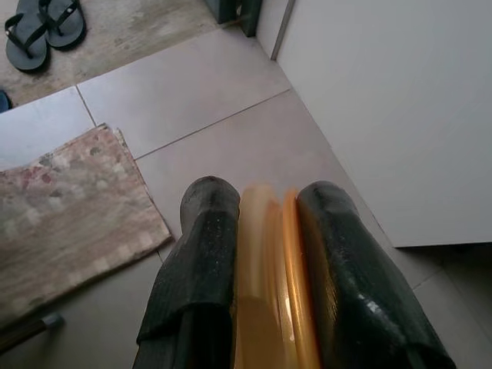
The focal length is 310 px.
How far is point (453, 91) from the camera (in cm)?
42.9
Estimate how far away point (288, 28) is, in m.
0.72
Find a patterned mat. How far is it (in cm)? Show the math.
Pixel: (70, 208)
Edge pixels: (27, 165), (86, 282)
Size in pixels = sqrt((86 - 27)^2 + (282 - 165)^2) = 131 px
Physical size ≈ 30.6 cm
Distance = focal length * physical size / size in pixels = 310 * 30.6 / 131 = 72.4 cm
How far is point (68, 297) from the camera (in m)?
0.66
